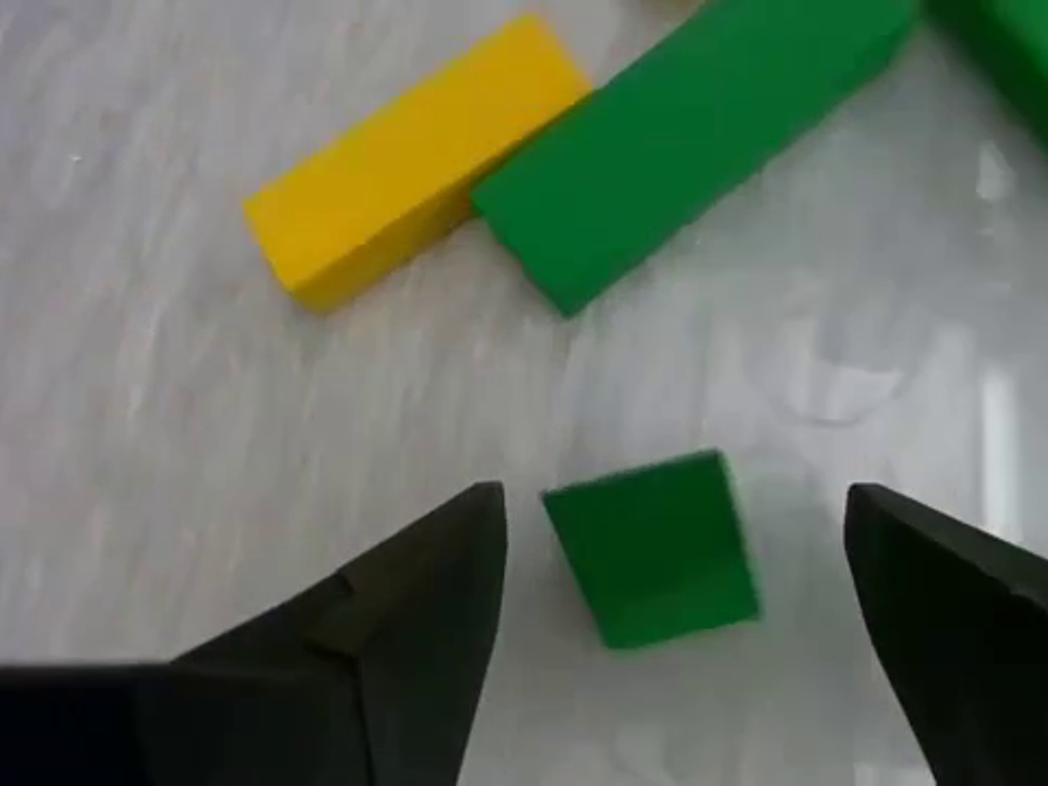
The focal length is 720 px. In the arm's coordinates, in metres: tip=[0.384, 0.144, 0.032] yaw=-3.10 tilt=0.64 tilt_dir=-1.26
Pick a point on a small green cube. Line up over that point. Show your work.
Small green cube: pixel (653, 544)
Where the gripper would land: (677, 516)
Gap right in the picture: about -0.004 m
Gap up in the picture: about -0.004 m
Picture right, in the arm's axes = (cos(yaw), sin(yaw)) = (cos(-3.10), sin(-3.10)) = (-0.999, -0.042)
Picture up, in the arm's axes = (-sin(yaw), cos(yaw)) = (0.042, -0.999)
Move = gap right * picture right + gap up * picture up = -0.004 * (-0.999, -0.042) + (-0.004) * (0.042, -0.999) = (0.004, 0.004) m
Target = tip + move = (0.384, 0.144) + (0.004, 0.004) = (0.388, 0.148) m
Length of the move = sqrt(0.004^2 + 0.004^2) = 0.006 m
Lined up before the move (within 0.02 m)? 0.006 < 0.02, so yes
